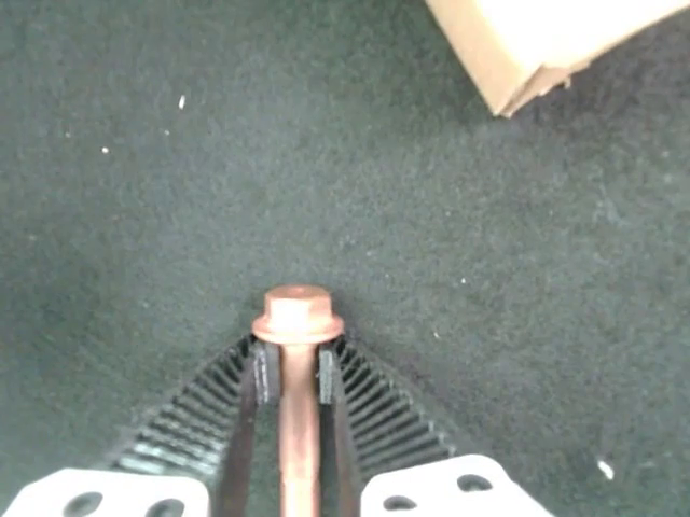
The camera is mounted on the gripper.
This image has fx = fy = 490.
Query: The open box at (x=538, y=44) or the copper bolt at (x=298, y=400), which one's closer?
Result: The open box.
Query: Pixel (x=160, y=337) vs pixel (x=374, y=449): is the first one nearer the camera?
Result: Nope.
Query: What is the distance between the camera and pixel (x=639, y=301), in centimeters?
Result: 11.8cm.
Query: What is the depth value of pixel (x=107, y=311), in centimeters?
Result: 14.4cm.
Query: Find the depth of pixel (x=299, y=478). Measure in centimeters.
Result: 13.4cm.
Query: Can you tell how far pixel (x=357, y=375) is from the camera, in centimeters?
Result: 10.5cm.
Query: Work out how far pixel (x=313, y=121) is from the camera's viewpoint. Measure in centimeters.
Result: 12.3cm.
